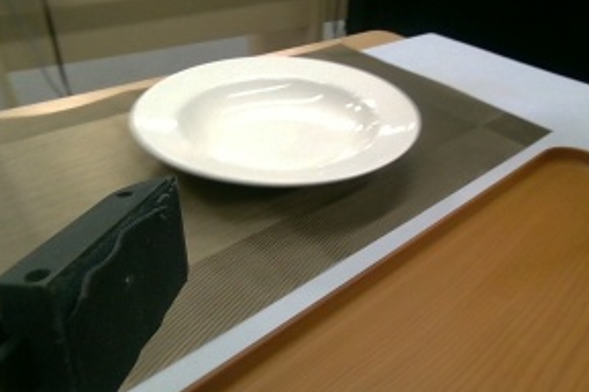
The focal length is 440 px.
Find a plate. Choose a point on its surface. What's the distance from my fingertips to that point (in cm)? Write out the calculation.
Where the fingertips would meet: at (390, 193), depth ≈ 11.2 cm
Plate: at (249, 119), depth ≈ 37.9 cm
Forward = object depth − fingertip depth = 37.9 − 11.2 = 26.7 cm
Right of the fingertips ≈ -9.6 cm
Down from the fingertips ≈ -5.9 cm
Distance = √(forward² + right² + down²) = √(26.7² + (-9.6)² + (-5.9)²) = 29.0 cm
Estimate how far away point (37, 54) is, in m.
1.256
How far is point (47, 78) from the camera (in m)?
1.442
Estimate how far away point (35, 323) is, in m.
0.056
